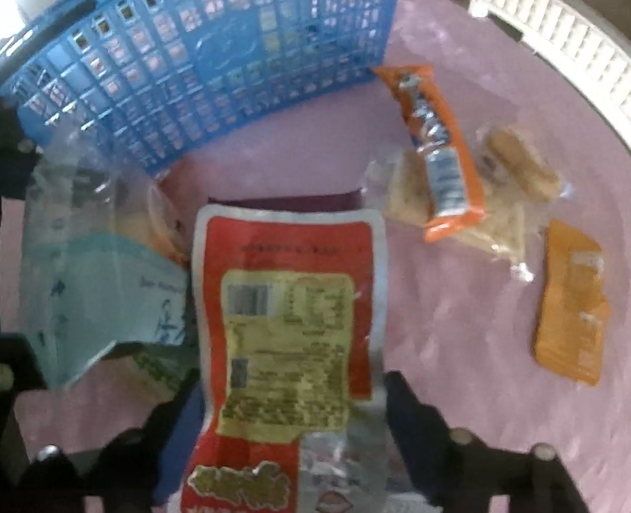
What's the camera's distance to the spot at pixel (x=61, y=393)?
~0.127 metres
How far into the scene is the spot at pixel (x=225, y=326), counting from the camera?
~0.124 metres
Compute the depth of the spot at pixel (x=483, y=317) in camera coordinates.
~0.133 metres
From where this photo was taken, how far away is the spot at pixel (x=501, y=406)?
~0.116 metres
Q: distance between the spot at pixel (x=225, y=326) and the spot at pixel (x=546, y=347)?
~0.160 metres
